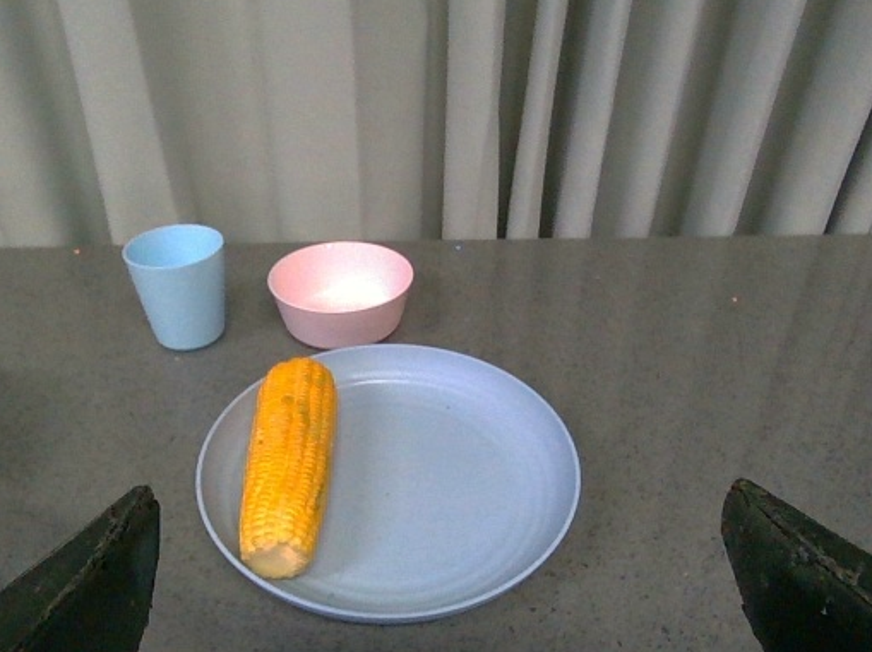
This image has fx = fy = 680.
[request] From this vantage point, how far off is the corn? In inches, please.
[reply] 14.0 inches.
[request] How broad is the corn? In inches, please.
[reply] 1.8 inches.
